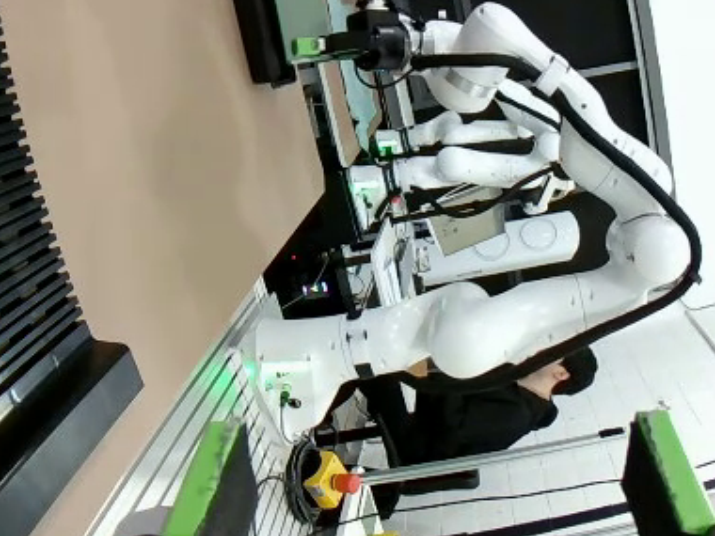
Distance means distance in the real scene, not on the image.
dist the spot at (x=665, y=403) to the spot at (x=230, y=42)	386.7 centimetres
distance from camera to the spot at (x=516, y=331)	101.9 centimetres
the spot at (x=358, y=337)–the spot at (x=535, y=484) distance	320.0 centimetres
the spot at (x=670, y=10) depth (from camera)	408.8 centimetres
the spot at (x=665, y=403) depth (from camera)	389.1 centimetres
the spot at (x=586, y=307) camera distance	99.5 centimetres
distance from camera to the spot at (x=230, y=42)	82.8 centimetres
